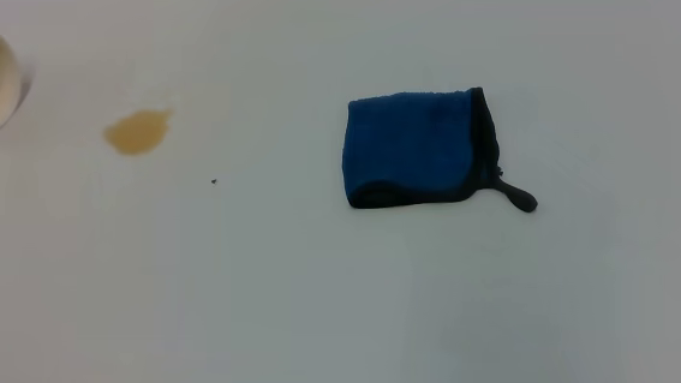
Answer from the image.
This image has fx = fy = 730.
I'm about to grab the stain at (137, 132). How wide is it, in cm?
5.0 centimeters
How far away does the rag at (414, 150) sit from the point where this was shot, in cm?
59.1 centimeters
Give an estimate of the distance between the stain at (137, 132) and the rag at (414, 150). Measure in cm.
24.2 centimeters
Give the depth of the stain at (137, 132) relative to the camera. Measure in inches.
25.0 inches
